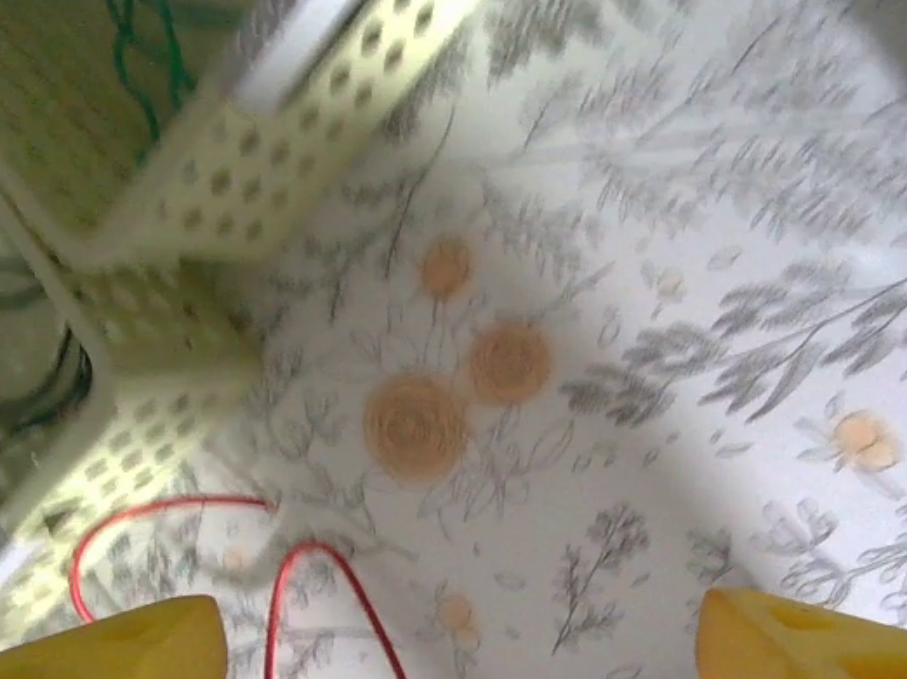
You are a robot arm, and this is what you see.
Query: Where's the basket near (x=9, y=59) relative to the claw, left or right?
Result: left
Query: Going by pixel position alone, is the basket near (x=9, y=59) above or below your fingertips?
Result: above
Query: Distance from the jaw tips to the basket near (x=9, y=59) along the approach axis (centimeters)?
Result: 18.9
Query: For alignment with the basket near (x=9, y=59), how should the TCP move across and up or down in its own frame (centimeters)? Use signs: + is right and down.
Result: [-15.4, -7.0]
